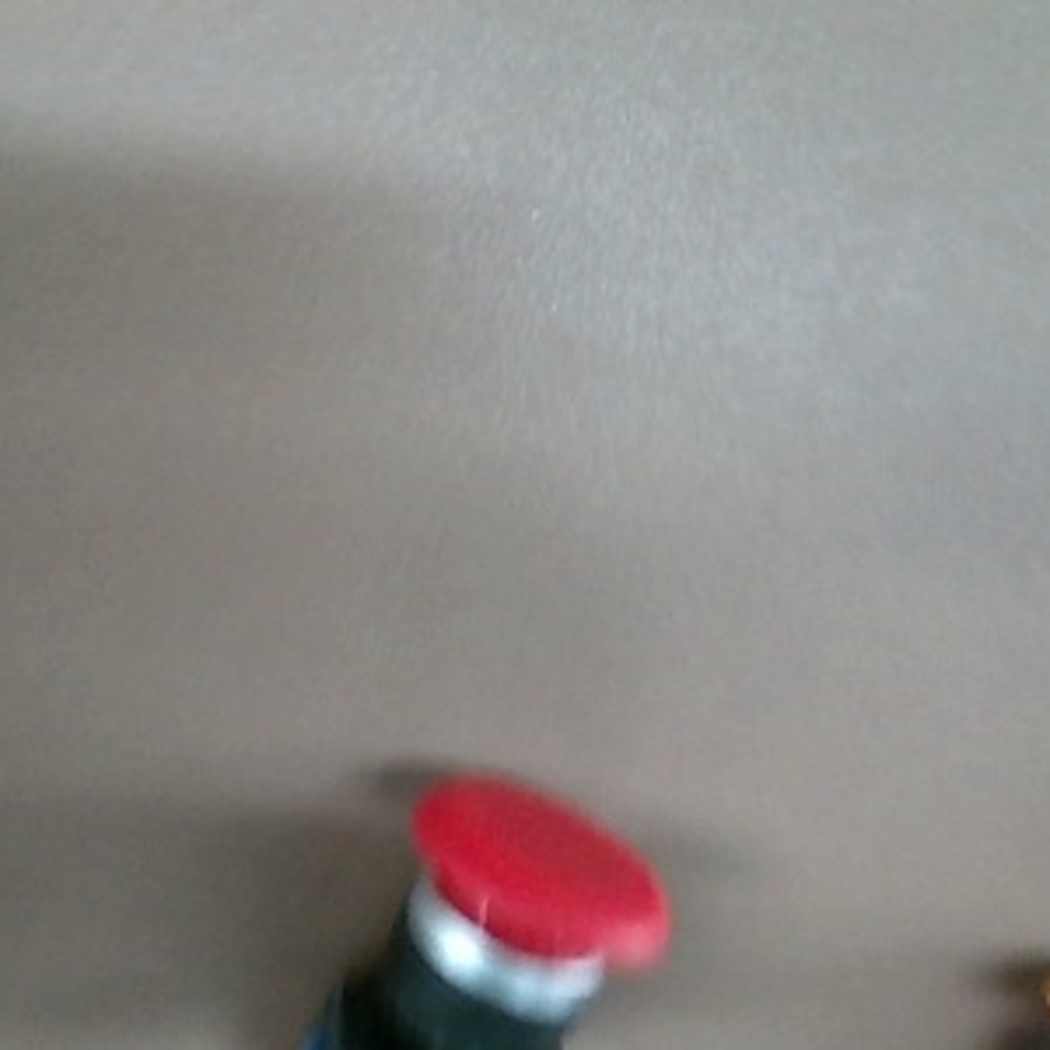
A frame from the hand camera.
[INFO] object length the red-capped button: 0.038 m.
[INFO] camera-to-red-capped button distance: 0.181 m.
